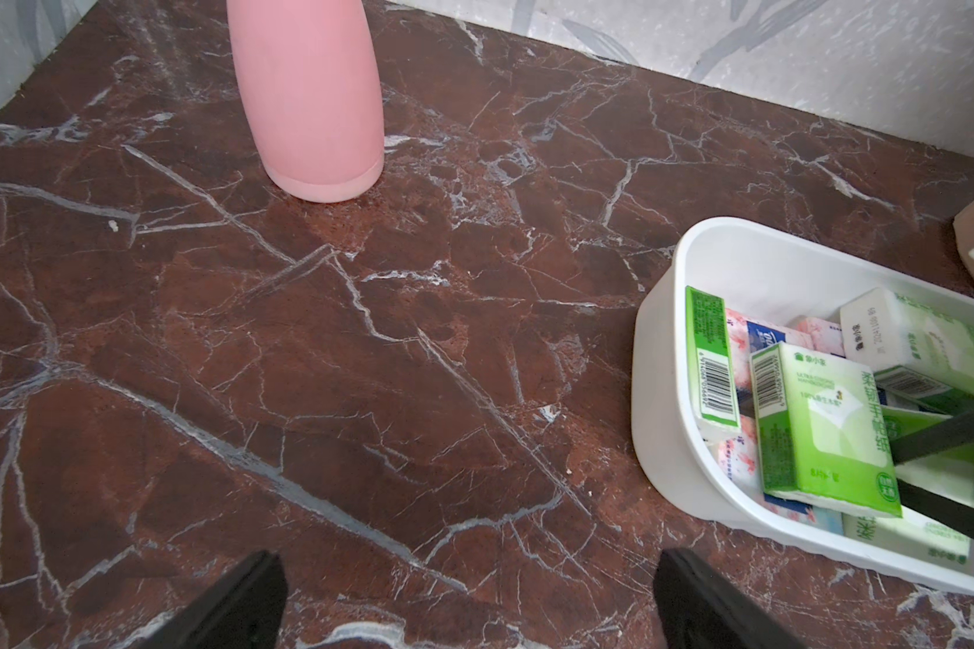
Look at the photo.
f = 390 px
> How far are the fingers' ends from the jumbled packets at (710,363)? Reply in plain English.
Around 168 mm, I'd say.
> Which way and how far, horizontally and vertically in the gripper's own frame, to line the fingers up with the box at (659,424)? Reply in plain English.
Move 96 mm right and 34 mm down.
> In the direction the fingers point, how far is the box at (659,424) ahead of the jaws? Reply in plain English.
About 97 mm along the axis.
